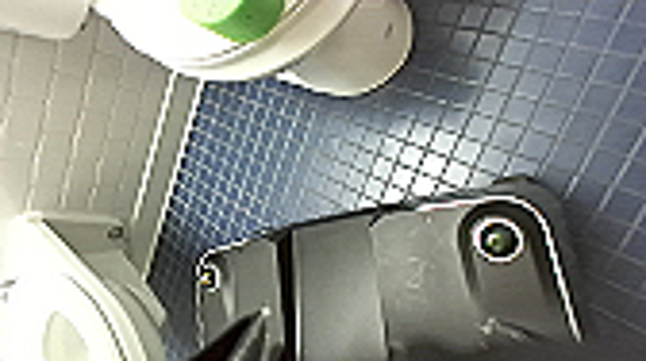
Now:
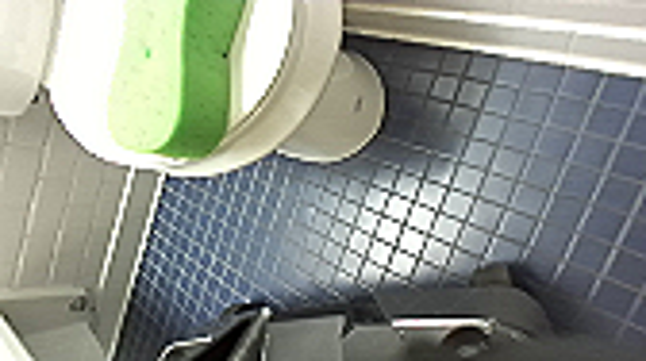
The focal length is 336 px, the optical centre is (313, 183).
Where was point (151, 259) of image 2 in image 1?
[181, 197]
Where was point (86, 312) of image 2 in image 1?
[121, 241]
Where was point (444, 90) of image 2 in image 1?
[472, 18]
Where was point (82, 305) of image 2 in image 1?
[119, 234]
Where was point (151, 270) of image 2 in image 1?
[180, 207]
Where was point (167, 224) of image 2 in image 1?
[195, 163]
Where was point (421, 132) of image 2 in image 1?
[447, 60]
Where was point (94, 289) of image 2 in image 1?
[128, 220]
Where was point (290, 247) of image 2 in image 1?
[315, 177]
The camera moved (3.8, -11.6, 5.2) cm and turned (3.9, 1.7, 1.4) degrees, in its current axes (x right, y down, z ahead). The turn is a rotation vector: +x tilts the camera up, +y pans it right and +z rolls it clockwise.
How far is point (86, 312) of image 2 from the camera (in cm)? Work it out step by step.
Match in image 1: (121, 241)
Lens distortion: small
Corrected for the turn = (121, 241) rotated by (-3.9, -1.7, -1.4) degrees = (106, 271)
Parallax in y = 271 - 312 = -41 px
Pixels from centre = 271 - 183 = 88 px
Depth = (focal length * move down - pixels from centre * move ahead) / parallax = (336 * (-11.6) - 88 * 5.2) / (-41) = (-3897.6 - 457.6) / (-41) = -4355.2 / (-41) = 106.2 cm
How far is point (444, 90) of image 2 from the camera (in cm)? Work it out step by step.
Match in image 1: (472, 18)
Lens distortion: small
Corrected for the turn = (472, 18) rotated by (-3.9, -1.7, -1.4) degrees = (452, 44)
Parallax in y = 44 - 90 = -46 px
Pixels from centre = 44 - 183 = -139 px
Depth = (focal length * move down - pixels from centre * move ahead) / parallax = (336 * (-11.6) - (-139) * 5.2) / (-46) = (-3897.6 - (-722.8)) / (-46) = -3174.8 / (-46) = 69.0 cm
